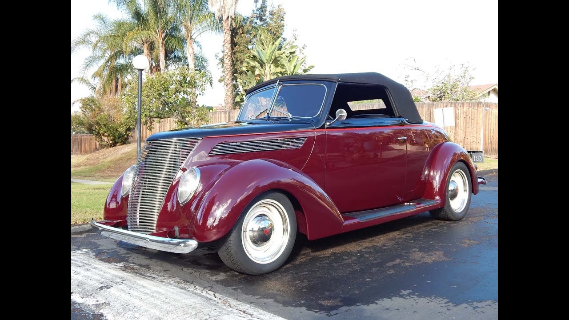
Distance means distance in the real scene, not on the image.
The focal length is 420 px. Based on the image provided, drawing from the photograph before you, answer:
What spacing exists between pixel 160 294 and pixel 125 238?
750 mm

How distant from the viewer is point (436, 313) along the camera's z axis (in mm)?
2828

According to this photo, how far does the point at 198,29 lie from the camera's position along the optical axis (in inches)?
1069

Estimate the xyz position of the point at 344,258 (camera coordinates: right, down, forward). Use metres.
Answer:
(0.60, 0.98, 4.19)

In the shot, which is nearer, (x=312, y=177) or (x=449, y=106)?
(x=312, y=177)

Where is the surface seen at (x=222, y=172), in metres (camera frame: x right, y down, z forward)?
(-0.54, 0.11, 3.65)

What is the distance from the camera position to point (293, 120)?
183 inches

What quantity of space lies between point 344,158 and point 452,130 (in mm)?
14031

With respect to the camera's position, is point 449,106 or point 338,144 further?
point 449,106

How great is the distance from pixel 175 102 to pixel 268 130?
1342cm

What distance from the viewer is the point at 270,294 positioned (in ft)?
10.6

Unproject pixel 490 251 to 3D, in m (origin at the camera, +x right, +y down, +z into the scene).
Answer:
(2.12, 0.94, 4.34)

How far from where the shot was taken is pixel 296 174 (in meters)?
3.87

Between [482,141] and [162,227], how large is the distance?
15.4 metres

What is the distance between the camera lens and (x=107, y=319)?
110 inches

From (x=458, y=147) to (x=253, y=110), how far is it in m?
2.98

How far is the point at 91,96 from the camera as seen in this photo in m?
27.8

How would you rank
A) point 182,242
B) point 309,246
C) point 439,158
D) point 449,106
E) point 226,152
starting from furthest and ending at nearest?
1. point 449,106
2. point 439,158
3. point 309,246
4. point 226,152
5. point 182,242

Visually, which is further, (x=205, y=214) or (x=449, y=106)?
(x=449, y=106)

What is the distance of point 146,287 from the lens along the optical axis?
3.34m

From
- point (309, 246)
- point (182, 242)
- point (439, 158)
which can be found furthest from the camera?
point (439, 158)

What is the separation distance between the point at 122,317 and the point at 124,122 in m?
22.8

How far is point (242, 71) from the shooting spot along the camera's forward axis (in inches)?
1125
